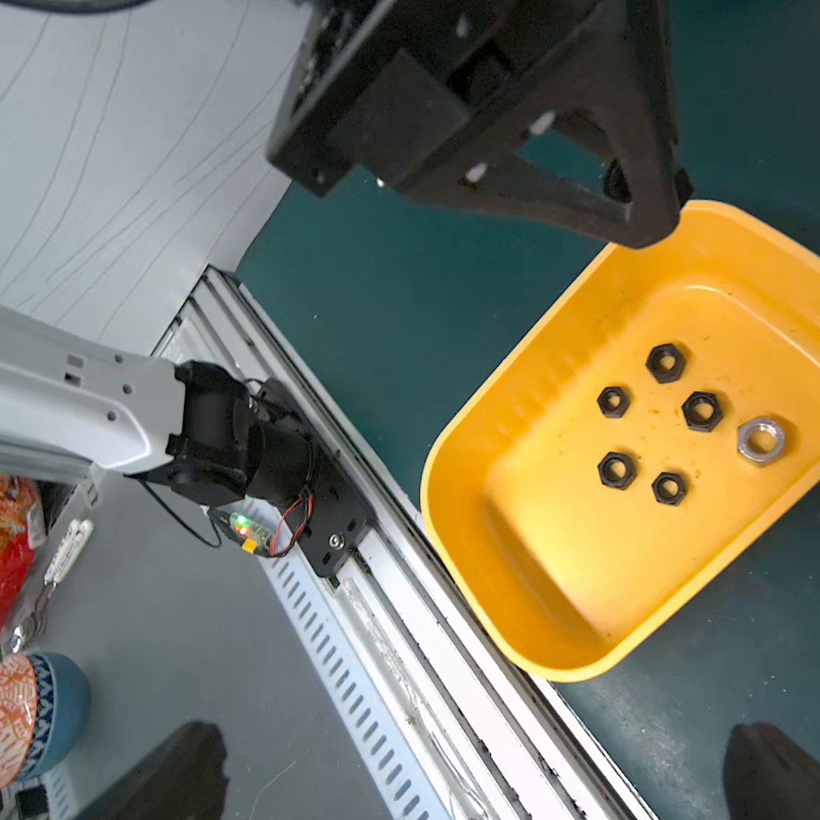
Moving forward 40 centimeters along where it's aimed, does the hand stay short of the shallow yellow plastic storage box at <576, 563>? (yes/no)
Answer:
no
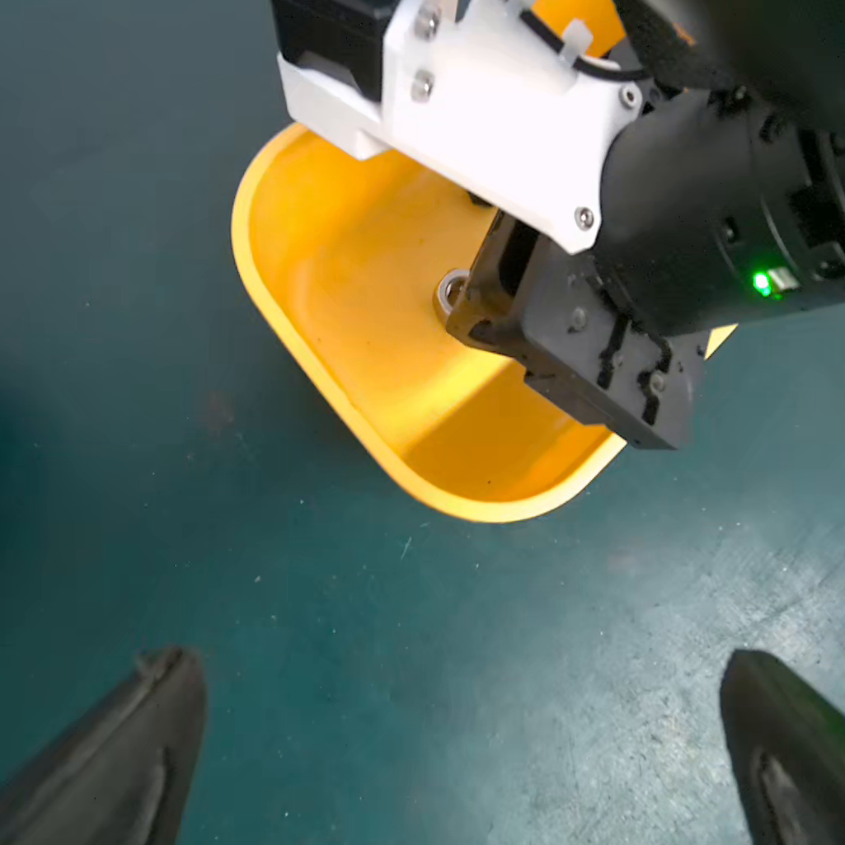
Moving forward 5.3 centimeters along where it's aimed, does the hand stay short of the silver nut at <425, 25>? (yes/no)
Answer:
yes
